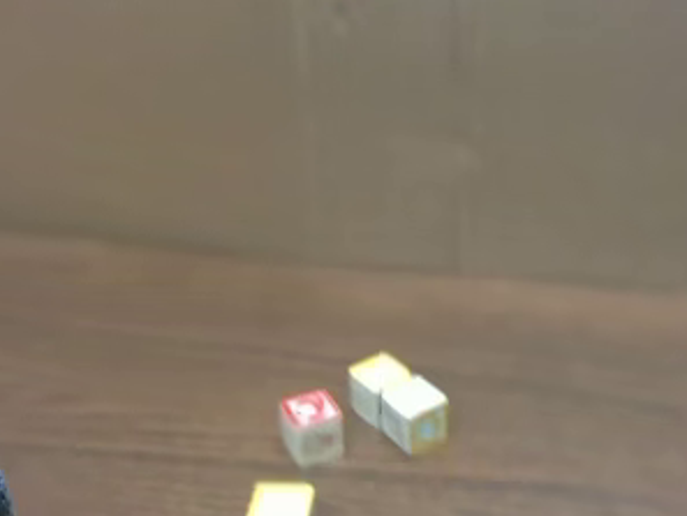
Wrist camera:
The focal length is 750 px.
**Point column 91, row 487 and point column 371, row 345: which of them is farther from the lens? Answer in JSON.**
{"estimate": "point column 371, row 345"}

**Depth of point column 84, row 487 from the viewer in cm? Answer in JSON.**
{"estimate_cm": 45.5}

**Find the red-topped cube. Give the pixel, then the depth in cm. Answer in JSON.**
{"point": [313, 426], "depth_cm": 44.8}

